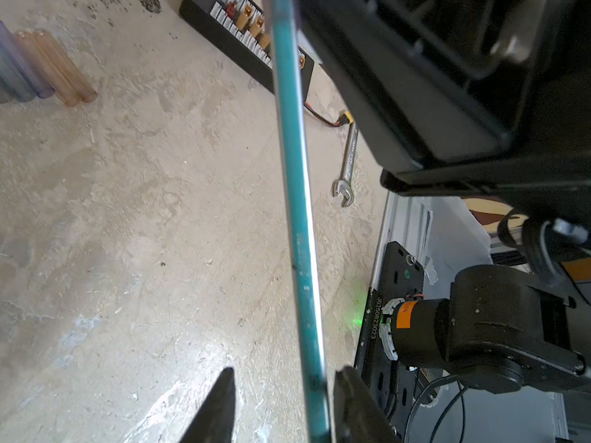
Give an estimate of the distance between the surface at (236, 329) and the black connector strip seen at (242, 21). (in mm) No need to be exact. 268 millimeters
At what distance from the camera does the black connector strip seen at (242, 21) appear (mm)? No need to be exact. 289 millimeters
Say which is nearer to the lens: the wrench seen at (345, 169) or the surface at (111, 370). The surface at (111, 370)
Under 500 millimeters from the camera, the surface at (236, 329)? Yes
